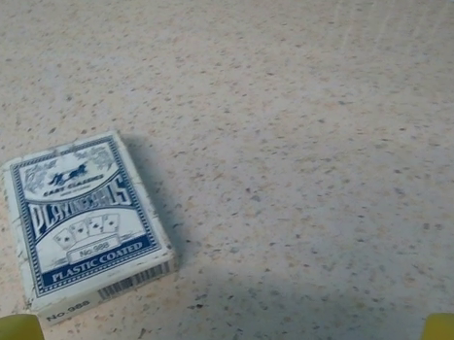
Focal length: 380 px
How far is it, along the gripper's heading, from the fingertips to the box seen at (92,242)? 0.077 m.
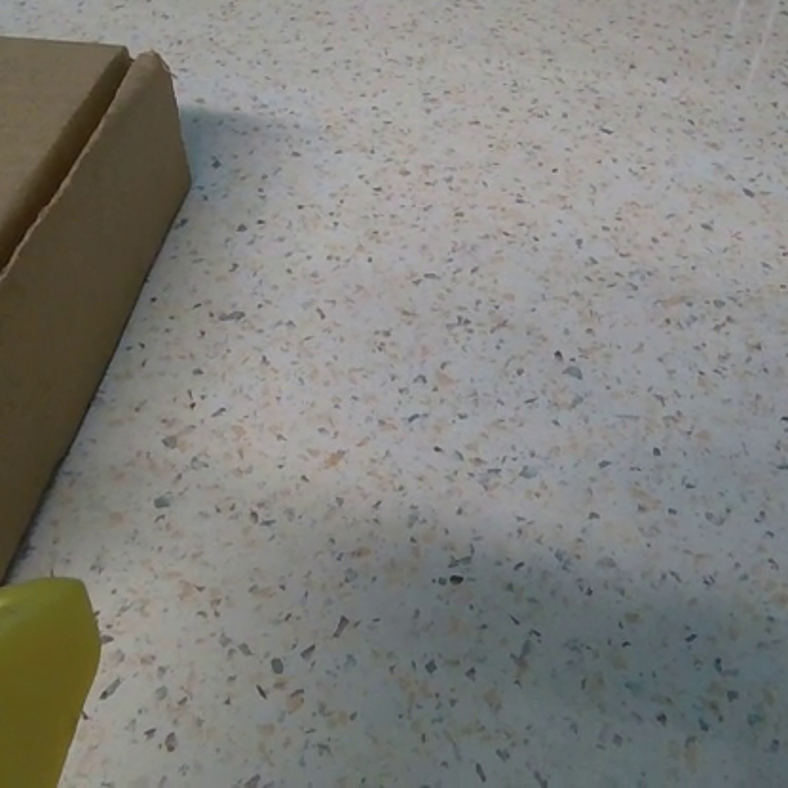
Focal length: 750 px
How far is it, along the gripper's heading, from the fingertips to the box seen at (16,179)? 0.106 m.
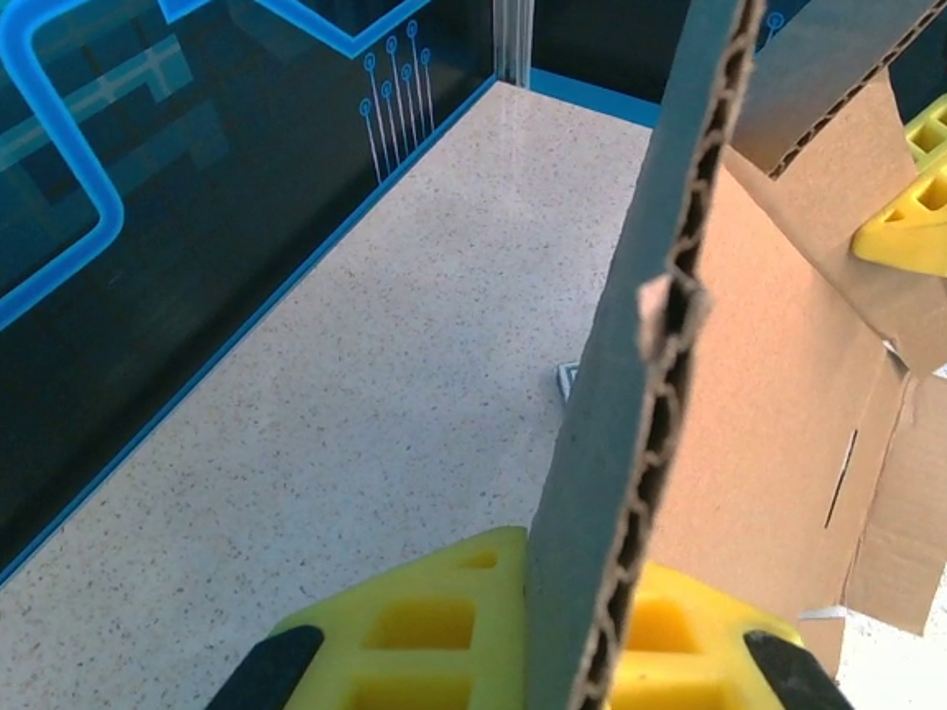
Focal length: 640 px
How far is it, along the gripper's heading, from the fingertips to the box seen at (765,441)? 0.132 m.
